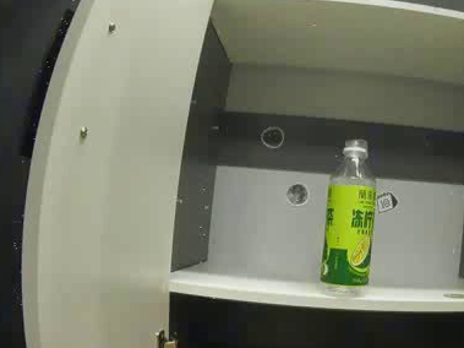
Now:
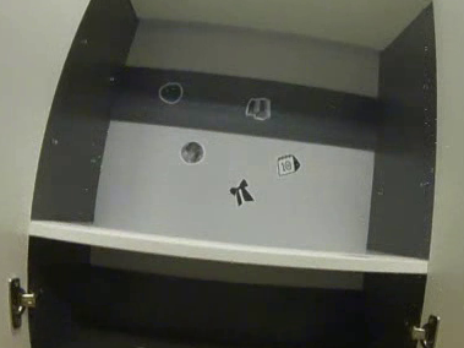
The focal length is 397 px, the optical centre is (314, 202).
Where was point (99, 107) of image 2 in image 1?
[205, 154]
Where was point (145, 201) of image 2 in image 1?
[256, 243]
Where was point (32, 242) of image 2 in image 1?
[171, 298]
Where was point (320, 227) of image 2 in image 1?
[416, 261]
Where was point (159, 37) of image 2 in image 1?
[253, 81]
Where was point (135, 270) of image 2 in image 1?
[249, 303]
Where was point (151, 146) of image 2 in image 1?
[257, 190]
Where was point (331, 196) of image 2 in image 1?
[426, 231]
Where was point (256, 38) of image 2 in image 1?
[348, 80]
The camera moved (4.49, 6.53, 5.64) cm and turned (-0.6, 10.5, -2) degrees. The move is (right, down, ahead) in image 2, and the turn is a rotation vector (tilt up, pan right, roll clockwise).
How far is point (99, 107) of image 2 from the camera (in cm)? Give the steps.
Same point in image 1: (205, 154)
Lens distortion: too large to triangulate
Depth by eye ≈ 53.1 cm
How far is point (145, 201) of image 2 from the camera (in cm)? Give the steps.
Same point in image 1: (256, 243)
Lens distortion: too large to triangulate
Depth by eye ≈ 61.2 cm
